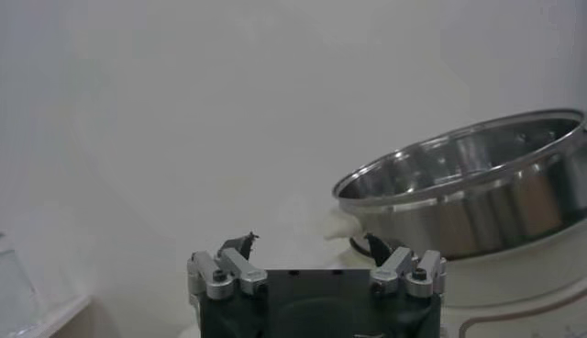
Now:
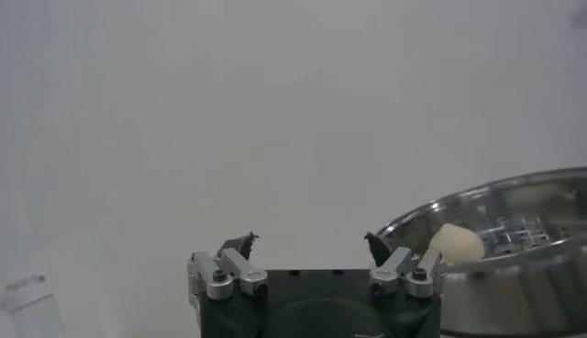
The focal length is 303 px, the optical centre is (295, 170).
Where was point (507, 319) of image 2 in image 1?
[451, 241]
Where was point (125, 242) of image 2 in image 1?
[89, 197]
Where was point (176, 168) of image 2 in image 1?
[141, 121]
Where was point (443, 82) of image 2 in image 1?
[413, 37]
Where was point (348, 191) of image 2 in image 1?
[317, 146]
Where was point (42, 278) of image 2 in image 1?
[1, 234]
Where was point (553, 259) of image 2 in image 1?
[493, 183]
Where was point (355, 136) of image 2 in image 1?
[325, 90]
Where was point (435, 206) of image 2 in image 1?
[398, 155]
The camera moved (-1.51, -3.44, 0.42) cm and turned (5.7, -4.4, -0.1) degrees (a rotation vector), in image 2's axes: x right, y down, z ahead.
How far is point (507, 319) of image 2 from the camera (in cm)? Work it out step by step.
Match in image 1: (451, 241)
Lens distortion: small
Without the rotation = (451, 241) rotated by (-5.7, 4.4, 0.1) degrees = (487, 278)
Parallax in y = 278 - 319 = -41 px
Pixels from centre = 278 - 170 = 108 px
Depth = (focal length * move down - pixels from centre * move ahead) / parallax = (303 * (-3.44) - 108 * 0.42) / (-41) = (-1042.32 - 45.36) / (-41) = -1087.68 / (-41) = 26.5 cm
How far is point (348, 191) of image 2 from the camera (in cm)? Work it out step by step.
Match in image 1: (317, 146)
Lens distortion: small
Without the rotation = (317, 146) rotated by (-5.7, 4.4, 0.1) degrees = (341, 176)
Parallax in y = 176 - 191 = -15 px
Pixels from centre = 176 - 170 = 6 px
Depth = (focal length * move down - pixels from centre * move ahead) / parallax = (303 * (-3.44) - 6 * 0.42) / (-15) = (-1042.32 - 2.52) / (-15) = -1044.84 / (-15) = 69.7 cm
